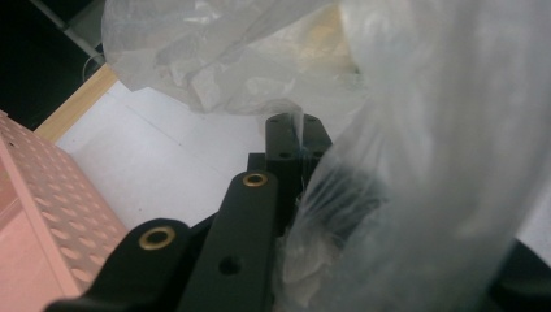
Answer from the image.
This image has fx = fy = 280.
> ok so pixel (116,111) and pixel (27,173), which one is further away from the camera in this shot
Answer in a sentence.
Ranking pixel (116,111) and pixel (27,173) by depth, the farther comes out as pixel (116,111).
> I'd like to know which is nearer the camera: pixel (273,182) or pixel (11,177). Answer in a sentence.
Of pixel (273,182) and pixel (11,177), the shallower in depth is pixel (273,182).
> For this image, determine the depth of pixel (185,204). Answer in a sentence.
From where the picture was taken, pixel (185,204) is about 20.6 centimetres away.
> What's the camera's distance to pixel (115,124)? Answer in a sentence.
The camera's distance to pixel (115,124) comes out to 28.1 centimetres.
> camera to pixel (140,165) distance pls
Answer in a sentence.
Seen from the camera, pixel (140,165) lies at a depth of 24.0 centimetres.
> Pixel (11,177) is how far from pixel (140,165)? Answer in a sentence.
From pixel (140,165) to pixel (11,177) it is 9.8 centimetres.
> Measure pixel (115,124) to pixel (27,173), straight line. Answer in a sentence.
The estimated distance from pixel (27,173) to pixel (115,124) is 13.5 centimetres.
